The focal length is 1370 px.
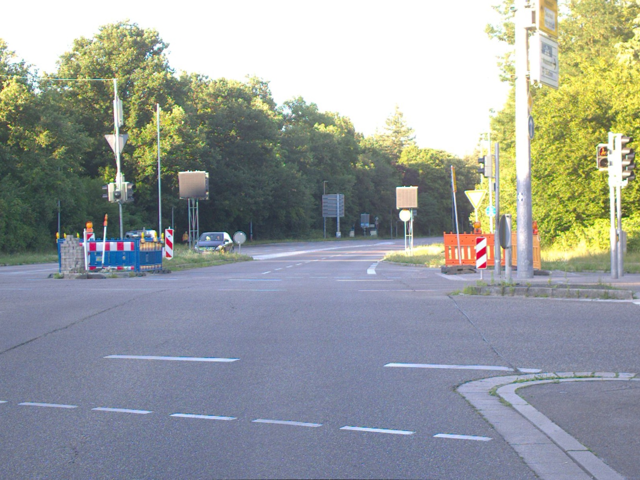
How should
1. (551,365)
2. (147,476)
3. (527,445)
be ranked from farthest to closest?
(551,365)
(527,445)
(147,476)

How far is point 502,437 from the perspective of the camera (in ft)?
30.3

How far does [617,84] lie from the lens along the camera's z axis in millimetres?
62842

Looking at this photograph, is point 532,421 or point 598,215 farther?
point 598,215

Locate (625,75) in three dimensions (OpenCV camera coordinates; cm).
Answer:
(1405, -754, 6319)

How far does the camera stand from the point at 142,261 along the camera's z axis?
42.9 metres

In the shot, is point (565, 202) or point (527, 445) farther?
point (565, 202)

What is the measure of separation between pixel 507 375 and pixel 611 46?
67.4m

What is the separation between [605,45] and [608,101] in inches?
695

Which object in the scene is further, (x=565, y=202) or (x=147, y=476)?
(x=565, y=202)

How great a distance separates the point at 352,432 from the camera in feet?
30.8

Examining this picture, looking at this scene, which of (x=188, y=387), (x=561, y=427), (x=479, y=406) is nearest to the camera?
(x=561, y=427)

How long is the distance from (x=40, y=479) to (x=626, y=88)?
185 ft

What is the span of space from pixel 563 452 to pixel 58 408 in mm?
4060

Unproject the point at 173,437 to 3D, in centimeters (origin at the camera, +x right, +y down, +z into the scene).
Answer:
(-99, 133, 927)

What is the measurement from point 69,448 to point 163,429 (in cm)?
95

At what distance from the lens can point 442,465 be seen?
27.2 feet

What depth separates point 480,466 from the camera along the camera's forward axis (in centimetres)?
831

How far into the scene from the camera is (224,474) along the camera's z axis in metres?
7.99

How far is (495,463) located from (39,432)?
3.22 metres

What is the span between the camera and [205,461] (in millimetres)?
8424

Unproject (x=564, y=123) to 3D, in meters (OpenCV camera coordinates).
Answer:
(10.84, -5.12, 60.82)

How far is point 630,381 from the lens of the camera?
12.2m
